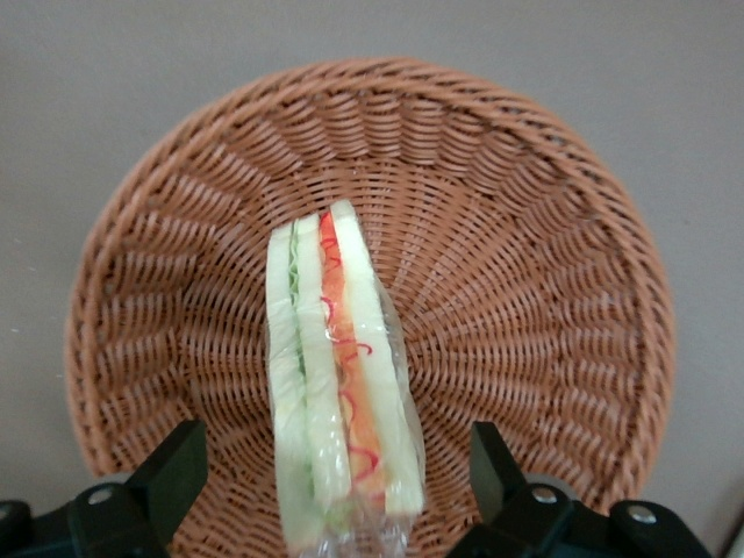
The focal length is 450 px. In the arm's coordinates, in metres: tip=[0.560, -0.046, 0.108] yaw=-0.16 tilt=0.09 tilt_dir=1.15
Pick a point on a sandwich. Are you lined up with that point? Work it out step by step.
Sandwich: at (342, 384)
Where the gripper would land: (341, 429)
Gap right in the image ≈ 0.001 m
Gap up in the image ≈ 0.015 m
Image right, in the arm's axes = (cos(yaw), sin(yaw)) = (cos(-0.16), sin(-0.16)) = (0.987, -0.159)
Image up, in the arm's axes = (-sin(yaw), cos(yaw)) = (0.159, 0.987)
Move = gap right × image right + gap up × image up = 0.001 × (0.987, -0.159) + 0.015 × (0.159, 0.987) = (0.003, 0.015) m
Goal = tip + move = (0.560, -0.046) + (0.003, 0.015) = (0.563, -0.031) m
Distance to move = √(0.003² + 0.015²) = 0.015 m
Lined up (within 0.02 m)? 0.015 < 0.02, so yes
